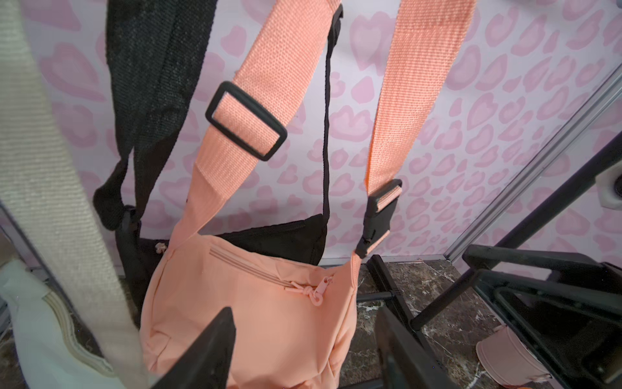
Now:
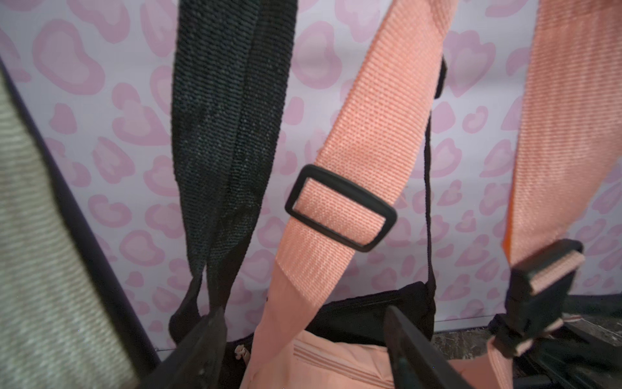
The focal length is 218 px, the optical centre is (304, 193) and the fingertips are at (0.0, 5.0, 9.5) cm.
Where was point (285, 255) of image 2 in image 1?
[203, 159]
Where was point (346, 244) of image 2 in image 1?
[252, 153]
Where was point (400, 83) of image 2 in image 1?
[294, 35]
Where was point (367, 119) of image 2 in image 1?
[271, 55]
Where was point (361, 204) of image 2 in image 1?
[263, 121]
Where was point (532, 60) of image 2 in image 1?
[390, 52]
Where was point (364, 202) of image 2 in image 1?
[266, 120]
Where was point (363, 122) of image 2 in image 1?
[268, 56]
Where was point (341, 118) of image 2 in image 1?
[253, 49]
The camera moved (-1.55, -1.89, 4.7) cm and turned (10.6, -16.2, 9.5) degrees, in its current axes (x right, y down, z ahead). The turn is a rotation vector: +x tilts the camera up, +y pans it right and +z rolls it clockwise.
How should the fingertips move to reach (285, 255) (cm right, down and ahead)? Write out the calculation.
In image 1: (203, 159)
Lens distortion: small, but non-square pixels can throw off triangulation
Depth by eye ≈ 12.1 cm
Right of the camera ≈ -1.1 cm
Down from the camera ≈ 3.2 cm
From the fingertips = (right, down, depth) - fingertips = (-1.1, 3.2, 12.1) - (0.0, 5.0, 9.5) = (-1.1, -1.8, 2.6) cm
Between the fingers? no
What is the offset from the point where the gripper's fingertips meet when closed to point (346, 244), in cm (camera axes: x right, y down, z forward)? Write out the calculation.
In image 1: (252, 153)
Lens distortion: small, but non-square pixels can throw off triangulation
Depth by eye ≈ 10.5 cm
Right of the camera ≈ 2.0 cm
Down from the camera ≈ 2.3 cm
From the fingertips = (right, down, depth) - fingertips = (2.0, 2.3, 10.5) - (0.0, 5.0, 9.5) = (2.0, -2.7, 1.0) cm
Between the fingers? no
